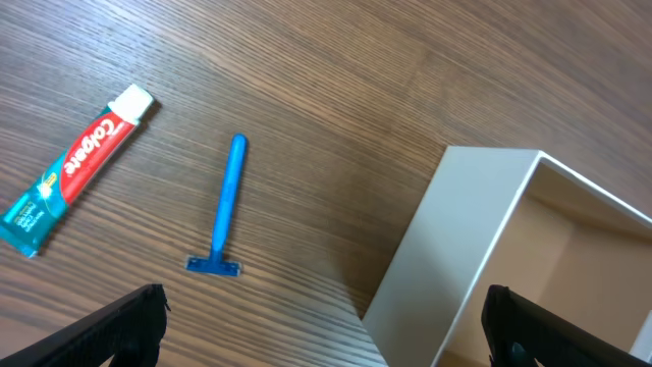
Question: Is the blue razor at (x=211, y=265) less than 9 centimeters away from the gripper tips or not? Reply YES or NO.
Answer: NO.

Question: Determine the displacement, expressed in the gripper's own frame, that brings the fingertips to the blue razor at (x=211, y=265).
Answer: Left 9.0 centimeters, down 9.9 centimeters, forward 13.4 centimeters.

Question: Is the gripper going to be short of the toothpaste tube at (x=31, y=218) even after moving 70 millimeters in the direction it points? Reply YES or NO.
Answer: YES.

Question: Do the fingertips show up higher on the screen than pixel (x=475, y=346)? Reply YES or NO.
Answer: YES.

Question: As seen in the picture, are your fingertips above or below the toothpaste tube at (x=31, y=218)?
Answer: Below.

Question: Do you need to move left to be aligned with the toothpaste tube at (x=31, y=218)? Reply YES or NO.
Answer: YES.

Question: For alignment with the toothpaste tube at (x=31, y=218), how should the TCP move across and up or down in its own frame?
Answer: Left 20.5 centimeters, down 4.9 centimeters.

